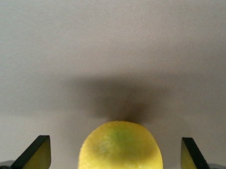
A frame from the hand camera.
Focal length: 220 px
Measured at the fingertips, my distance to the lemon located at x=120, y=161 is 1 in.
